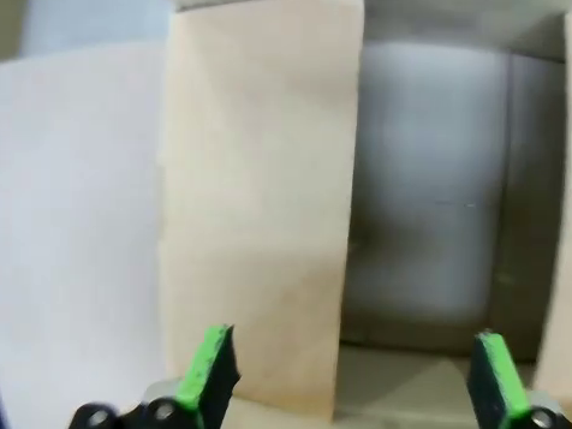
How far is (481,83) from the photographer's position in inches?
11.86

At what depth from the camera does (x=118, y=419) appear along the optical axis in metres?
0.091

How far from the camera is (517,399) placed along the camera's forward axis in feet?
0.297

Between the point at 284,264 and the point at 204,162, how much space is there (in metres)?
0.075

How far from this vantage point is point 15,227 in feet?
1.463

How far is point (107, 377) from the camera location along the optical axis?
43.4 centimetres

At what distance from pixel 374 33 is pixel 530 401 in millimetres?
267

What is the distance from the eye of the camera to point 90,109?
396 millimetres

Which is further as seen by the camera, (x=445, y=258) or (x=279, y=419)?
(x=445, y=258)

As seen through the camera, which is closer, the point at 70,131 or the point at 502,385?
the point at 502,385

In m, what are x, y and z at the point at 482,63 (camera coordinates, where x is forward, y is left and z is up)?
(0.298, -0.149, 0.119)

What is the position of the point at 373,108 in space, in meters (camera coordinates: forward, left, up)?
(0.327, -0.067, 0.082)

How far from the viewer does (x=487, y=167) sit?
30.8 cm

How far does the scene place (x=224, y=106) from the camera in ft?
0.787

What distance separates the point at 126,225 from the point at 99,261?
0.054m

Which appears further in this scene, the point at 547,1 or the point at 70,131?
the point at 70,131

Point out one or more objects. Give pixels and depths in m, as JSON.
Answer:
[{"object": "box", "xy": [428, 216], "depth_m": 0.325}]

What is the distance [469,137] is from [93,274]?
0.376m
